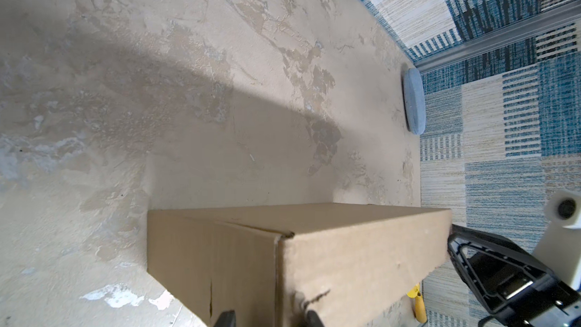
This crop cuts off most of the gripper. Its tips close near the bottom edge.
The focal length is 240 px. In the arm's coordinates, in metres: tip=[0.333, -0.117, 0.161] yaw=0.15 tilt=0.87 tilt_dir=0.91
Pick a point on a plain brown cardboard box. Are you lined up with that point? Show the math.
Plain brown cardboard box: pixel (266, 261)
Where the gripper would land if lowered vertically: (265, 326)
Gap right in the image ≈ -0.006 m
Gap up in the image ≈ 0.025 m
Image right, in the arm's axes = (cos(yaw), sin(yaw)) = (cos(0.15), sin(0.15)) = (0.989, 0.149)
Image up, in the arm's axes = (-sin(yaw), cos(yaw)) = (-0.149, 0.989)
Move = gap right × image right + gap up × image up = -0.006 × (0.989, 0.149) + 0.025 × (-0.149, 0.989) = (-0.010, 0.024) m
New position = tip + move = (0.333, -0.117) + (-0.010, 0.024) = (0.323, -0.093) m
Length of the move = √((-0.010)² + 0.024²) = 0.026 m
Lined up (within 0.02 m)? 0.026 ≥ 0.02, so no
